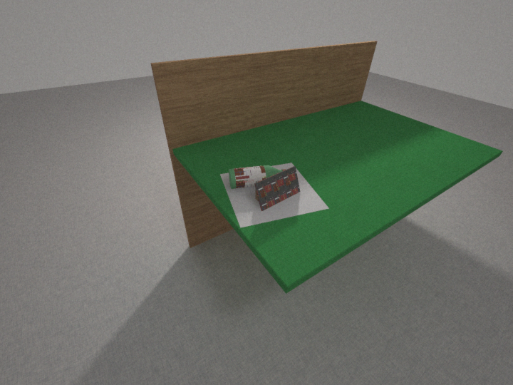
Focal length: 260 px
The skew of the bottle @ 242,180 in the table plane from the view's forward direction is 77°.
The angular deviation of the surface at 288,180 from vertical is 24°.
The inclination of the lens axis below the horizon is 38°.
